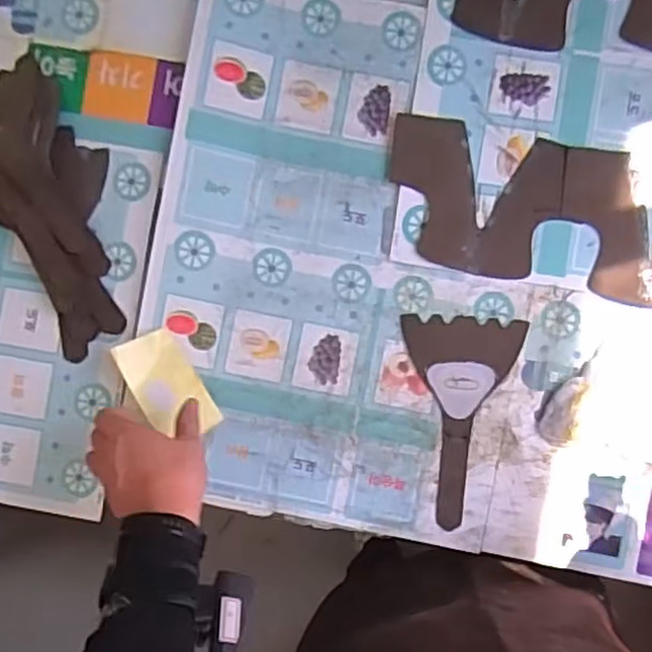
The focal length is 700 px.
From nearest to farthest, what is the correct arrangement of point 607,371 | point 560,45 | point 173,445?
point 173,445 → point 607,371 → point 560,45

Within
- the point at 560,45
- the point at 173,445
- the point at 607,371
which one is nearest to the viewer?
the point at 173,445

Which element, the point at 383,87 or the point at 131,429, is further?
the point at 383,87

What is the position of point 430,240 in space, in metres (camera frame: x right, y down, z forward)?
(0.108, -0.083, 0.720)

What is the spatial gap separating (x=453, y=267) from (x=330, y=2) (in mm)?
304

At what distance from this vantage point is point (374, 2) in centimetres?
78.3

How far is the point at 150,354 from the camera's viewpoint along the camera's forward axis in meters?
0.725

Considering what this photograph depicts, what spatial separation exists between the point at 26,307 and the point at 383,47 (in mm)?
454

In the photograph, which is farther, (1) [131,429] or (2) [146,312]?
(2) [146,312]

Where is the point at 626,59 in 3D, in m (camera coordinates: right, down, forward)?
(0.303, -0.264, 0.717)

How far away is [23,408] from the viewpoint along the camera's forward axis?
0.770 m

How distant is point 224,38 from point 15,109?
22.8cm

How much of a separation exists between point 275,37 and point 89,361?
381mm

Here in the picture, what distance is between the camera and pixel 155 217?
0.773 m

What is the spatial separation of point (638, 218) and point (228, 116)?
425mm

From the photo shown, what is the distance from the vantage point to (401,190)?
735 millimetres

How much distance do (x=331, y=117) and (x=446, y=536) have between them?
17.38 inches

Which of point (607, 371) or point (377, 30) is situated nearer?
point (607, 371)

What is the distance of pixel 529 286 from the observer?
2.286ft

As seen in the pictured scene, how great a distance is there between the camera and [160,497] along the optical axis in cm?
55.1

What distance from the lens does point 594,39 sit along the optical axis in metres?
0.724

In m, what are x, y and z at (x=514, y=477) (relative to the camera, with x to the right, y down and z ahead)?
(0.188, 0.151, 0.665)

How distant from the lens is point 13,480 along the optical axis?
0.755 metres
